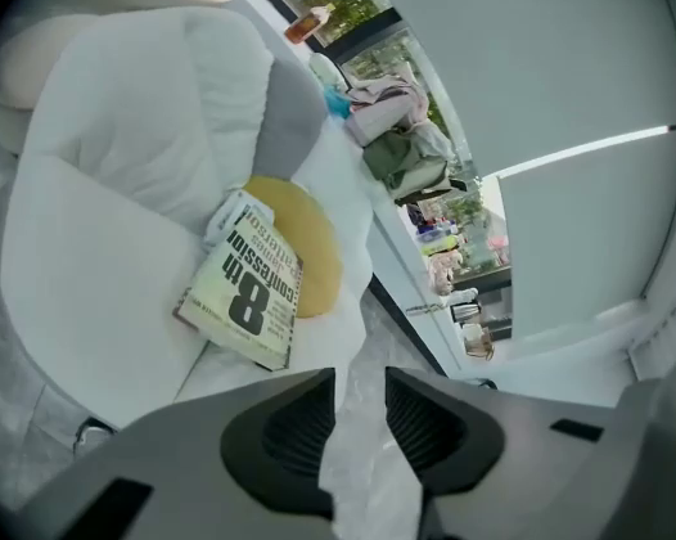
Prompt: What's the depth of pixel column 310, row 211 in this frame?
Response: 57.0 centimetres

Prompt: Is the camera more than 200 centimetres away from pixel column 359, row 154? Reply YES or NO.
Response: NO

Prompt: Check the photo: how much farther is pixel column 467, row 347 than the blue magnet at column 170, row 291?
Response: Blue magnet not visible

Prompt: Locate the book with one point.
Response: column 248, row 293

